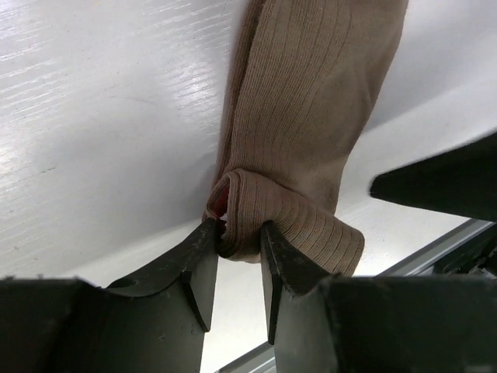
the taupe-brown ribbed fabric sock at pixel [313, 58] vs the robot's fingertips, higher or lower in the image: Higher.
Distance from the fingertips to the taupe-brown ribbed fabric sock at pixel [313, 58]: 83 millimeters.
